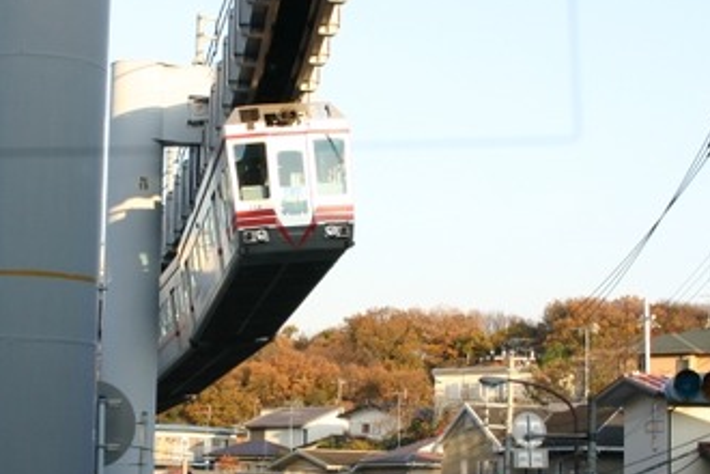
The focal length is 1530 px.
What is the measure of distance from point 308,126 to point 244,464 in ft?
170

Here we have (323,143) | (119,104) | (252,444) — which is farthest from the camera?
(252,444)

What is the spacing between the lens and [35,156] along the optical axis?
44.5 ft

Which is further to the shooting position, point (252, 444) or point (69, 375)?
point (252, 444)

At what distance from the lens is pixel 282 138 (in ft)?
85.9

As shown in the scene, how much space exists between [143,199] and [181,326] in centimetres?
328

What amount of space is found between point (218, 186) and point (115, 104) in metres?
4.97

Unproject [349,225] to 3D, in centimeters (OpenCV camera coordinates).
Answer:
(-10, -21, 2699)

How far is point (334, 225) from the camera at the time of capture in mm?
26831

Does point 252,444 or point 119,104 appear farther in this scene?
point 252,444

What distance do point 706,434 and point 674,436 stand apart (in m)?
1.01

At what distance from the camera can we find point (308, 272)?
28.4 metres

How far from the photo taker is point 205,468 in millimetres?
75090

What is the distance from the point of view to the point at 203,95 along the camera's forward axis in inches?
1317

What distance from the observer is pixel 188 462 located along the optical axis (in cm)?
6859

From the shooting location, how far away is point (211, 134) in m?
31.3

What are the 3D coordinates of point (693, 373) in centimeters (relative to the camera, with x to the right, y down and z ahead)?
(452, 183, 2083)

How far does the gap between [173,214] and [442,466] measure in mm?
26238

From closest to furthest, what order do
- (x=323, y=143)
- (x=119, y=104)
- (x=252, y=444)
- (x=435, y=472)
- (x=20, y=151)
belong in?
(x=20, y=151) → (x=323, y=143) → (x=119, y=104) → (x=435, y=472) → (x=252, y=444)

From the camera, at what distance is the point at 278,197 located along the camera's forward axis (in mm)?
26329

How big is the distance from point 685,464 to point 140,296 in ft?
68.3

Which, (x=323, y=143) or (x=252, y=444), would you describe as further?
(x=252, y=444)

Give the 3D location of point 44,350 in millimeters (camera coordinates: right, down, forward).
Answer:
(-2770, 1006, 13462)
